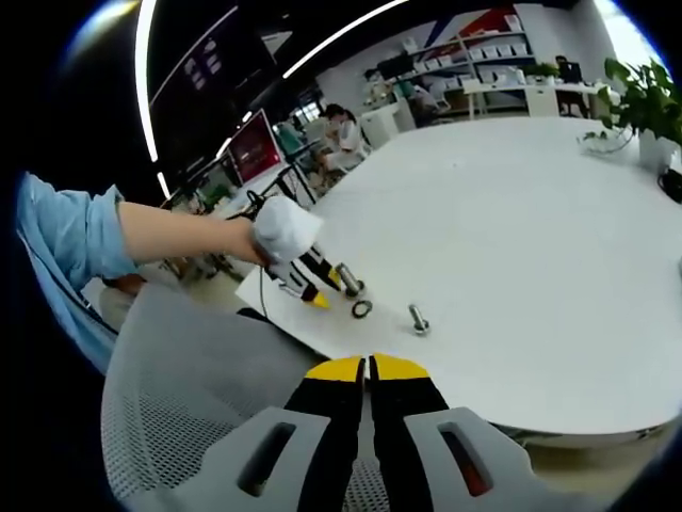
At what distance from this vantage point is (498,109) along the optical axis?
2.807 m

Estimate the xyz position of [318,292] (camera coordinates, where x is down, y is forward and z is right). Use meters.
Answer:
(0.058, 0.345, -0.060)

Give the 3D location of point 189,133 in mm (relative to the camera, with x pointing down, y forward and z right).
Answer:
(-2451, 3109, -3376)

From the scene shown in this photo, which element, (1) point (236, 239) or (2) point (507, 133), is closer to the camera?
(1) point (236, 239)

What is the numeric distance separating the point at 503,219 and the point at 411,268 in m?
0.200

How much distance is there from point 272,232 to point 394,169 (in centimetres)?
64.6

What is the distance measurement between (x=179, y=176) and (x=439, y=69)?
5.972 m

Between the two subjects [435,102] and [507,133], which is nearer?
[507,133]

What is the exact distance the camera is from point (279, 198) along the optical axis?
23.4 centimetres

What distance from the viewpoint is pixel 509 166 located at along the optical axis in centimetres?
45.9

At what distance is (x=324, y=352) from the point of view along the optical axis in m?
0.322

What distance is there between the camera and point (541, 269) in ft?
0.798

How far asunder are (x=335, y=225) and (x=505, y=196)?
44.3cm

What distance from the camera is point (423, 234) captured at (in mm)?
424

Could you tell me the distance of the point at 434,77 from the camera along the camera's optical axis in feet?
10.088

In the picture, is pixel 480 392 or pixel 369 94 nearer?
pixel 480 392

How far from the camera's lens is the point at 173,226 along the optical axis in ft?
0.770
